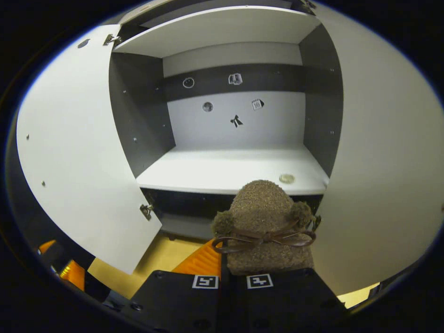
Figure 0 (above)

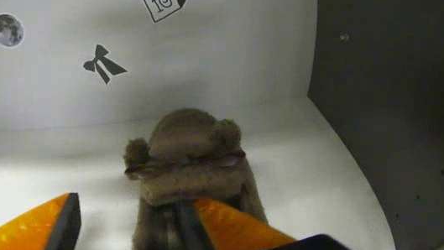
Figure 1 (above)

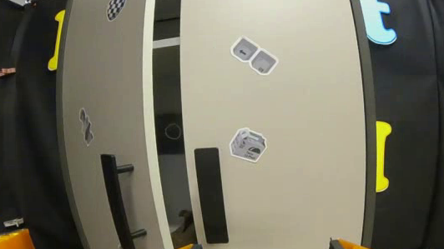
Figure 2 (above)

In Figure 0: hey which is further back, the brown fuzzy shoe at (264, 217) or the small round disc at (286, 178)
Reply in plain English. Of the two, the brown fuzzy shoe at (264, 217) and the small round disc at (286, 178), the farther is the small round disc.
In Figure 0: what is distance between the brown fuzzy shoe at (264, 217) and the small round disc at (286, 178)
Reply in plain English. Measured in 3D, the distance from the brown fuzzy shoe at (264, 217) to the small round disc at (286, 178) is 21.5 centimeters.
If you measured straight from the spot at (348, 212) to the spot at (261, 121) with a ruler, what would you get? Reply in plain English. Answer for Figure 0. The direct distance between the spot at (348, 212) and the spot at (261, 121) works out to 42.5 centimeters.
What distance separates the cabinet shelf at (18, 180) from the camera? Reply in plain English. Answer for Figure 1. Seen from the camera, the cabinet shelf at (18, 180) lies at a depth of 22.4 centimeters.
